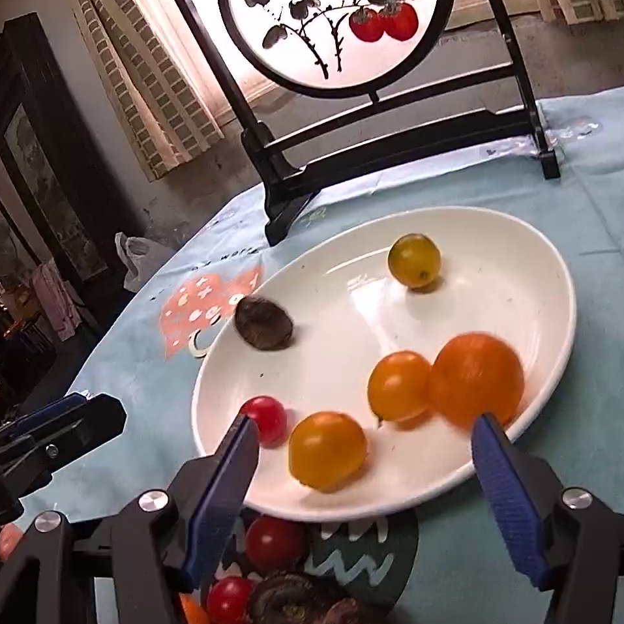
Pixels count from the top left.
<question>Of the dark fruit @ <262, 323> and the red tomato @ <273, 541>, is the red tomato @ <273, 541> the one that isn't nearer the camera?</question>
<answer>no</answer>
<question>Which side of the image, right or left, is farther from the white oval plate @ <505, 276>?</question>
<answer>left</answer>
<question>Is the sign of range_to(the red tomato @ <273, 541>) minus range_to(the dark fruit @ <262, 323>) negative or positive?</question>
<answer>negative</answer>
